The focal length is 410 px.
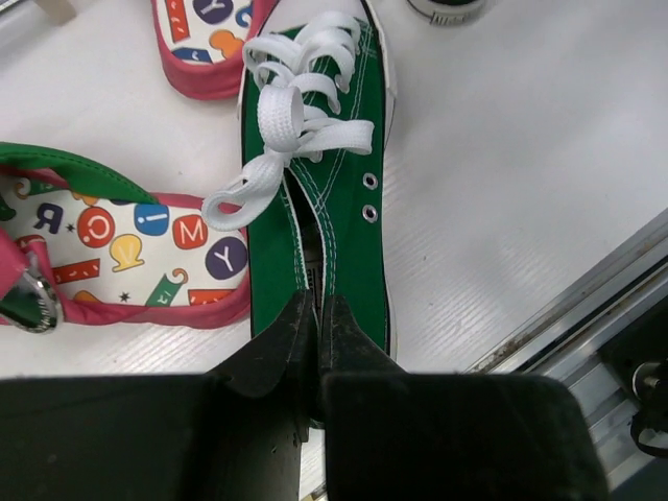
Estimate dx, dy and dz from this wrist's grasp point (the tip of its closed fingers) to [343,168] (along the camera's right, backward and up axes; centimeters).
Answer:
(0.9, -2.5, 5.4)

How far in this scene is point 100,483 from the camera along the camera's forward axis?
0.029 m

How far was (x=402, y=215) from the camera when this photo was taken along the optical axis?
0.290 meters

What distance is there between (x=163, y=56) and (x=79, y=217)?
118mm

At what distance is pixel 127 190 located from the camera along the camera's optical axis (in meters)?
0.244

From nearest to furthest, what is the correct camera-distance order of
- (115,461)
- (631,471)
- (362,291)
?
1. (115,461)
2. (362,291)
3. (631,471)

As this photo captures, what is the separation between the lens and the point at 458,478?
0.029 meters

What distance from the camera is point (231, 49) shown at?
0.262 m

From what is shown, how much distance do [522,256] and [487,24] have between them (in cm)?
17.5

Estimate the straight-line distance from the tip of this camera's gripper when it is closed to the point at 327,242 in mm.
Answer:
24

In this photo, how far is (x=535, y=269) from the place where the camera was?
0.287m

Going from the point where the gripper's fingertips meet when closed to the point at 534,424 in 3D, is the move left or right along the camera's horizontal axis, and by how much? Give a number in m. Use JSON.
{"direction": "right", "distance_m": 0.021}

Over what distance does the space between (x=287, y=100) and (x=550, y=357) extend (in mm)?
257

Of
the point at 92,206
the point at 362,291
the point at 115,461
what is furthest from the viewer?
the point at 92,206

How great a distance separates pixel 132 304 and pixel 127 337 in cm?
4.9

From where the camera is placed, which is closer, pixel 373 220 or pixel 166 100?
pixel 373 220

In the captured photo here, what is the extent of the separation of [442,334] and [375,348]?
0.205 meters

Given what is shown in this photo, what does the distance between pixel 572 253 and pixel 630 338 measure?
69mm

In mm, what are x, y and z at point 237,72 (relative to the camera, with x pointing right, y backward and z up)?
(-66, -270, 122)

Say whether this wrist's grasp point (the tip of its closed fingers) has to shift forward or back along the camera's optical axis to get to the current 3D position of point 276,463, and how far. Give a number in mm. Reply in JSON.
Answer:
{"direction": "back", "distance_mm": 85}

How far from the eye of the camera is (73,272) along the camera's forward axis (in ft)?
0.820

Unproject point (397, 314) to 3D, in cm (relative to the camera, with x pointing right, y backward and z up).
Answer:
(4.2, -28.4, -4.0)

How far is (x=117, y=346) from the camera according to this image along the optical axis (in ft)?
0.924

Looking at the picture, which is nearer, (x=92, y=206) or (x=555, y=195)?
(x=92, y=206)

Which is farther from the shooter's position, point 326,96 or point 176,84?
point 176,84

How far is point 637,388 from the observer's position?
0.272 metres

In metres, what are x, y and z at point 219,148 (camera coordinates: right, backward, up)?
(-0.085, -0.295, 0.078)
